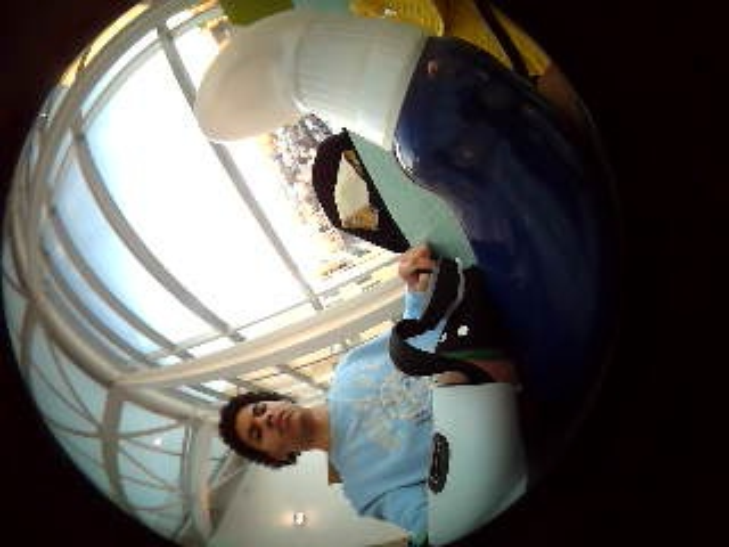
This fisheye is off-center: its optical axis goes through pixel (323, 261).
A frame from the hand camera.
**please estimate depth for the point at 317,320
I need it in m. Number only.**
1.570

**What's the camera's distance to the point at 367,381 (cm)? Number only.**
38.3

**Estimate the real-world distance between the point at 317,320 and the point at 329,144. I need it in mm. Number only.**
1381

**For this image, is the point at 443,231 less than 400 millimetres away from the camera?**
Yes.

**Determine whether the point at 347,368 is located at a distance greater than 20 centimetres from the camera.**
Yes.

